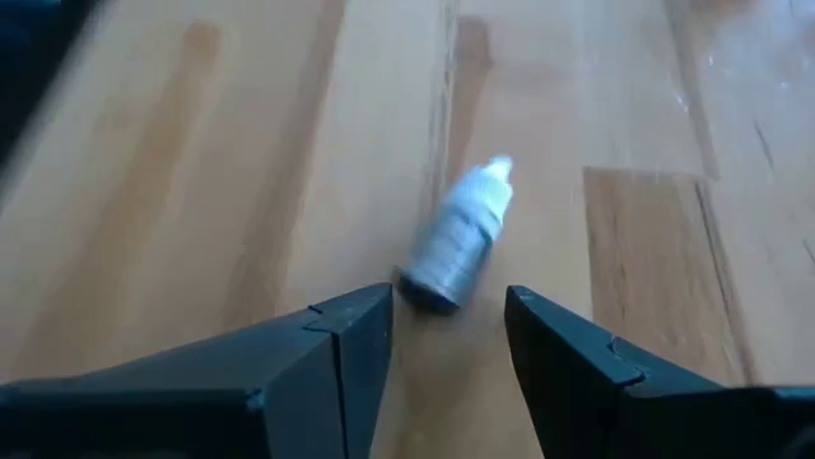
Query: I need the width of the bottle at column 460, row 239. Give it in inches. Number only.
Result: 0.7
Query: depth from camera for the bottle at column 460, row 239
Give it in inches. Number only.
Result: 4.3
